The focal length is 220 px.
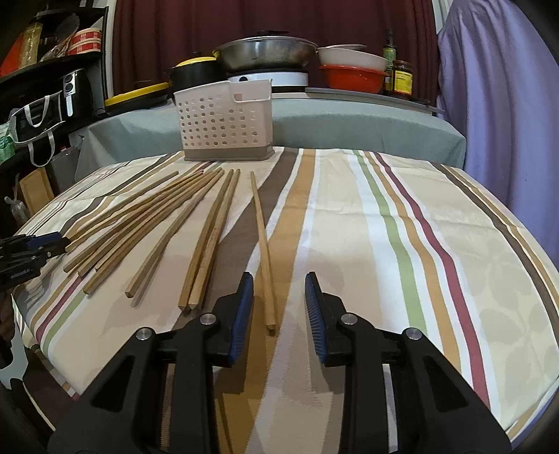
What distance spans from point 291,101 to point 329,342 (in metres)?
0.538

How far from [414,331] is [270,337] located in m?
0.074

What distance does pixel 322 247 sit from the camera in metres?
0.167

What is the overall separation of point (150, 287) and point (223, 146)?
29.5 cm

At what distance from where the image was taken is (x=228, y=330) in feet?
0.233

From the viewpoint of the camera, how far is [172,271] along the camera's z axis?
0.486 ft

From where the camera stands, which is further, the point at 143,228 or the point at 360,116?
the point at 360,116

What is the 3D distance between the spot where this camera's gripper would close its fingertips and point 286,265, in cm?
2.4

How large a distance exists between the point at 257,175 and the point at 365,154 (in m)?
0.228

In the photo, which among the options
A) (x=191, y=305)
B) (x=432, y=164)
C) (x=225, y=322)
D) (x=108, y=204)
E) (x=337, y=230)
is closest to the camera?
(x=225, y=322)

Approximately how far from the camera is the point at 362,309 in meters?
0.117

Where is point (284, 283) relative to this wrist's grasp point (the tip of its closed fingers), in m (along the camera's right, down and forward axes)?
(0.002, 0.002, 0.010)

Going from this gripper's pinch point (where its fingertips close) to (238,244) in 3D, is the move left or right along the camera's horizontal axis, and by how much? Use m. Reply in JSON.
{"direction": "left", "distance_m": 0.035}

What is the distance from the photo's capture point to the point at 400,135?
1.367 feet

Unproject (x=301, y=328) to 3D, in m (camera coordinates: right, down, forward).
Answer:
(0.012, 0.058, 0.111)

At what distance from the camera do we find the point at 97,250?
162 millimetres

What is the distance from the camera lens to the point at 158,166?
391mm

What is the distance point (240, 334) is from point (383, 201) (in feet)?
0.705

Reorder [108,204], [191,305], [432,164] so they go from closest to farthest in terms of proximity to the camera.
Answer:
[191,305] → [108,204] → [432,164]

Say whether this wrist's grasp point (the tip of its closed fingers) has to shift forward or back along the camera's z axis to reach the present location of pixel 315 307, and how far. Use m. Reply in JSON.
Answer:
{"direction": "back", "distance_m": 0.042}

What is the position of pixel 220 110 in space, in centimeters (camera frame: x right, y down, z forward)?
(-10.1, -19.7, 32.3)

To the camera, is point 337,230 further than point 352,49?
No

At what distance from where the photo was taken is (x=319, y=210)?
0.702 ft

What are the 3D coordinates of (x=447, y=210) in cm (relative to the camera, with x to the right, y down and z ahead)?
(20.9, -1.9, 20.8)

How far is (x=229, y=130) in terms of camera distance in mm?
340

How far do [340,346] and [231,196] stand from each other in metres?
0.207

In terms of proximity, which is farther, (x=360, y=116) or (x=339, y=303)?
(x=360, y=116)
